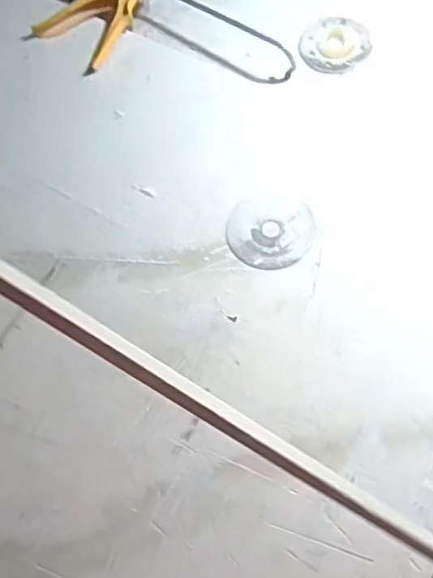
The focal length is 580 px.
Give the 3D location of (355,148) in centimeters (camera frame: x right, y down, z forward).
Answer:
(16.2, -15.9, 68.8)

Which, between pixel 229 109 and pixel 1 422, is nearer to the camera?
pixel 1 422

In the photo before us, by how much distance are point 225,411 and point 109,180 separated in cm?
45.5

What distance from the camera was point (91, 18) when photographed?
803 mm

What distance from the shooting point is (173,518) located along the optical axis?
0.527 metres

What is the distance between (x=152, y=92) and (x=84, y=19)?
0.148 metres

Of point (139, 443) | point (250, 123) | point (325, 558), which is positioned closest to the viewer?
point (325, 558)

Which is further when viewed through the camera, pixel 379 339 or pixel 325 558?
pixel 379 339

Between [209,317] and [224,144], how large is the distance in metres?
0.222

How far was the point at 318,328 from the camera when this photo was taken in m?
0.595

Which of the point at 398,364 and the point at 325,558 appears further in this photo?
the point at 398,364

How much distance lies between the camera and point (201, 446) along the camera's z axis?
21.91 inches

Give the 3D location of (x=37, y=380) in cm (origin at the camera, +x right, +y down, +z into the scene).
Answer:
(-18.1, 9.5, 60.1)

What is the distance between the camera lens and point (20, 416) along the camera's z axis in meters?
0.591

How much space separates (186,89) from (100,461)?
45.5 cm

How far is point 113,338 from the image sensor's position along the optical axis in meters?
0.279

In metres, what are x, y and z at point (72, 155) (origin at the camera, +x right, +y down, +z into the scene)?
(-0.165, -0.150, 0.710)

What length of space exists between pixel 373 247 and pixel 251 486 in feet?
0.940

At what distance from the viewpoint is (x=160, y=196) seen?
67.6 centimetres

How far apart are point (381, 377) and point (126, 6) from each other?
0.559m

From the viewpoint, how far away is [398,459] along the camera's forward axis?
1.748 feet

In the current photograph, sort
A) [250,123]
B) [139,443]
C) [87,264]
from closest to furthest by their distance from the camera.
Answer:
1. [139,443]
2. [87,264]
3. [250,123]

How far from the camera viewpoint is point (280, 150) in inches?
27.41
